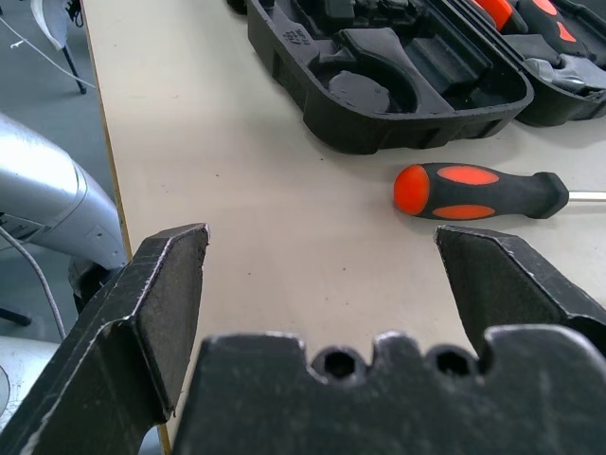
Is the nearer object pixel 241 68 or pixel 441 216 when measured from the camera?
pixel 441 216

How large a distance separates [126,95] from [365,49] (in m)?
0.129

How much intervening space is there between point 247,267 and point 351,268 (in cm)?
4.3

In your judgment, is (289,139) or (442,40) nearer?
(289,139)

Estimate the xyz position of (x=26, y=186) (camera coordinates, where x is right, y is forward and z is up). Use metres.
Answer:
(-0.244, 0.331, 0.033)

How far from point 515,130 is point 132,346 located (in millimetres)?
263

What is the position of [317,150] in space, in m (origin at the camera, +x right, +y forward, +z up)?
(0.009, 0.192, 0.037)

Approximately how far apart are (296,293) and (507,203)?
0.369 ft

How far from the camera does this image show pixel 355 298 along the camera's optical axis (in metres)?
0.148

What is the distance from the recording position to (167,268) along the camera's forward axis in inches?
2.81

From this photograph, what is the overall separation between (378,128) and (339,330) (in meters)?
0.093

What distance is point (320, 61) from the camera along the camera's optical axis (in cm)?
20.5

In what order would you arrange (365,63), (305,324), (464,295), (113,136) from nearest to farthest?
(464,295), (305,324), (113,136), (365,63)

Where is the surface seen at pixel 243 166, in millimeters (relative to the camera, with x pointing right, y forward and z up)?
(-26, 175, 27)

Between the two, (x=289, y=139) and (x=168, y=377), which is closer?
(x=168, y=377)

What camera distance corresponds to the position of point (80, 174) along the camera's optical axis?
38.9cm

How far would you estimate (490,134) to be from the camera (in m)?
0.215

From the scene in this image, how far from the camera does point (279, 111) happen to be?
0.203 metres

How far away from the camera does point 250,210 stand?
16.0 cm

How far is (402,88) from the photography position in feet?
0.674

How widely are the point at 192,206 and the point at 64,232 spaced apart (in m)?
0.313

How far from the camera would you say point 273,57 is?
0.204 metres

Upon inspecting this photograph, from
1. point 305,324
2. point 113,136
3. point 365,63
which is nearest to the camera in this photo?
point 305,324
